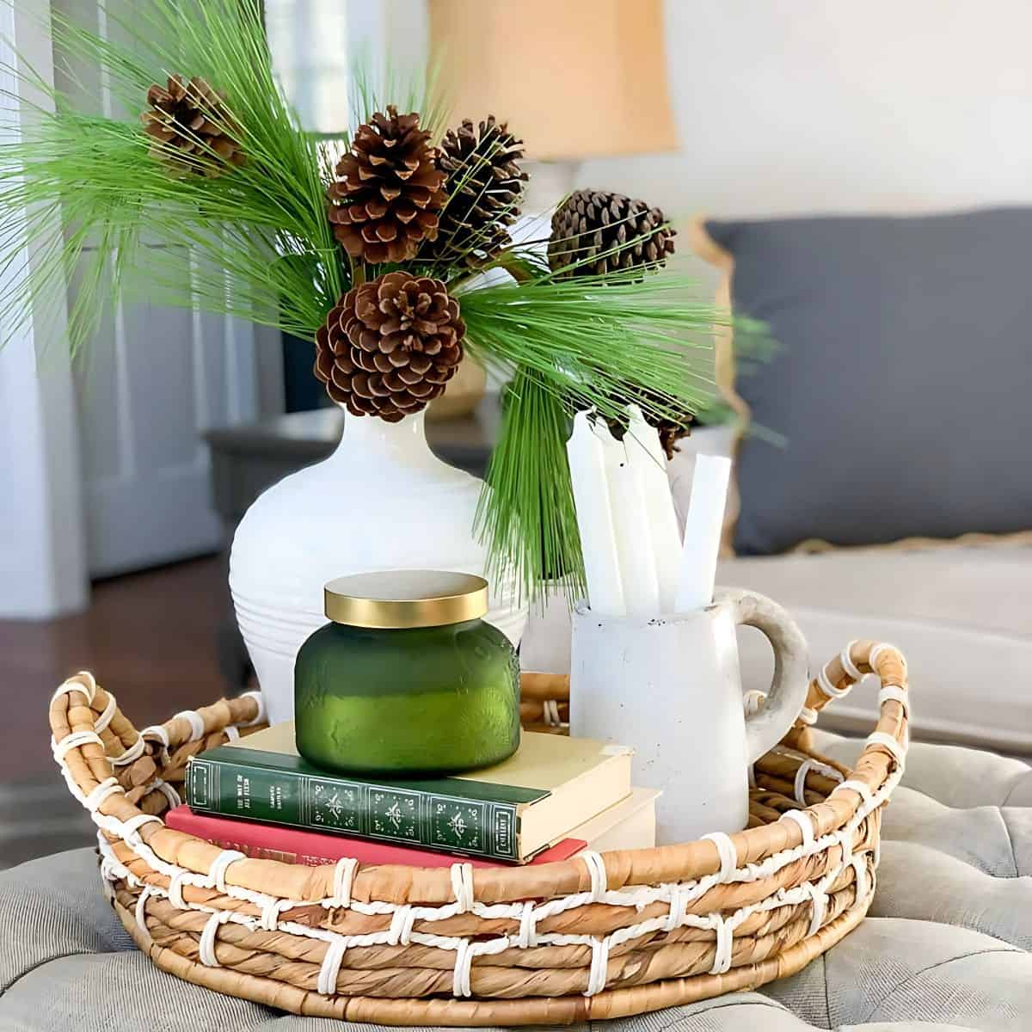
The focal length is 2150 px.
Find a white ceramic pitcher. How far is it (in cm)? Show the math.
Pixel: (687, 703)
Endpoints: (640, 619), (747, 817)
Size in the image = √((747 − 640)² + (817 − 619)²) = 225 px
True size ≈ 12.3 cm
Distance = focal length × true size / size in the image = 2150 × 12.3 / 225 = 117.5 cm
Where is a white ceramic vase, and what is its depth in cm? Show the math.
Pixel: (350, 538)
Endpoints: (238, 619), (452, 468)
Size in the image = √((452 − 238)² + (619 − 468)²) = 262 px
True size ≈ 15.2 cm
Distance = focal length × true size / size in the image = 2150 × 15.2 / 262 = 124.7 cm
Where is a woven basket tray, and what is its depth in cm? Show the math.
Pixel: (495, 908)
Endpoints: (105, 883), (873, 877)
Size in the image = √((873 − 105)² + (883 − 877)²) = 768 px
True size ≈ 36.9 cm
Distance = focal length × true size / size in the image = 2150 × 36.9 / 768 = 103.3 cm
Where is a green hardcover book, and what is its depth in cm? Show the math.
Pixel: (418, 807)
Endpoints: (186, 785), (623, 798)
Size in the image = √((623 − 186)² + (798 − 785)²) = 437 px
True size ≈ 21.6 cm
Distance = focal length × true size / size in the image = 2150 × 21.6 / 437 = 106.3 cm
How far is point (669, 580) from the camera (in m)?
1.242
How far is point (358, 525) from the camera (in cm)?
123.6
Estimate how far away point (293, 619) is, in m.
1.242
